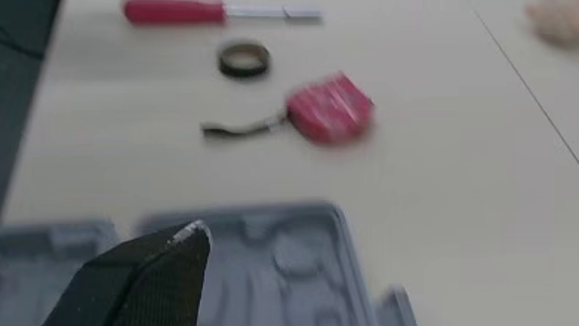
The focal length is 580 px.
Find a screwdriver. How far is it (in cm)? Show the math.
Position in the image: (145, 11)
Opposite edges: (123, 11), (319, 11)
Size in pixels = 319 - 123 = 196 px
True size ≈ 17.2 cm
Distance from the camera = focal length · true size / size in pixels = 580 · 17.2 / 196 = 50.9 cm
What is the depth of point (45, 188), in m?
0.363
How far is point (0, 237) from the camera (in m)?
0.314
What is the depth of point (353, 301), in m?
0.307
